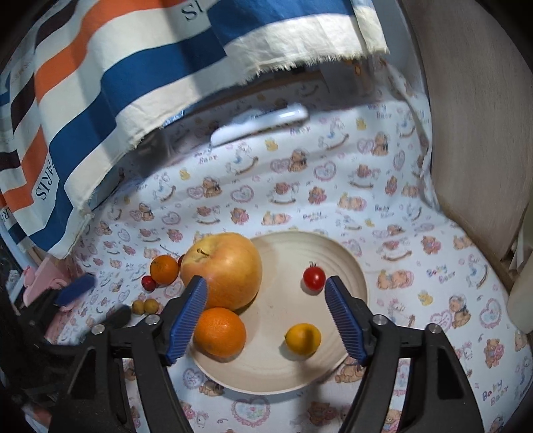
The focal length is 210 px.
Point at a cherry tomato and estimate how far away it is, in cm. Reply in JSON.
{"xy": [314, 278], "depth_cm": 19.9}
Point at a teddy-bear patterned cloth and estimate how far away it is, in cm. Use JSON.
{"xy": [299, 186], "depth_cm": 31.2}
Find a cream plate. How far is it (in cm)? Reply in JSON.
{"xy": [346, 262], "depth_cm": 20.4}
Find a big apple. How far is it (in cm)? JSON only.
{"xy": [226, 266], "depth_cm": 17.5}
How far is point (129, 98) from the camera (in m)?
0.165
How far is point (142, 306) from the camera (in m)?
0.249
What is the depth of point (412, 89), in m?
0.202
